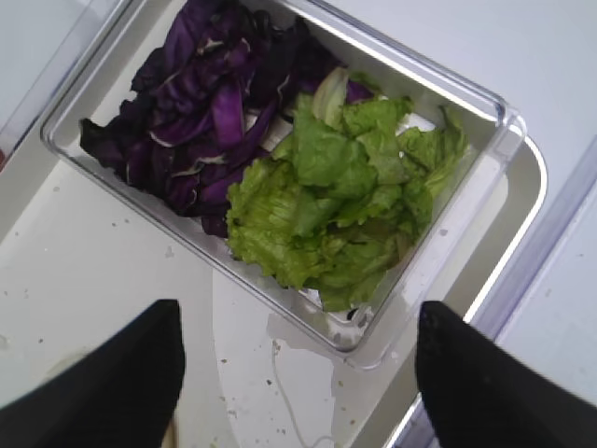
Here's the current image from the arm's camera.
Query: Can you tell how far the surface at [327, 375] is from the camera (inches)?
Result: 9.7in
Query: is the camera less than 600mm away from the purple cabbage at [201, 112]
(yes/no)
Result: Yes
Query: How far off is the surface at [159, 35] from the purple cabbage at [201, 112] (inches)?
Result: 2.7in
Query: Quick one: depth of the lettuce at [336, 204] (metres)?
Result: 0.227m
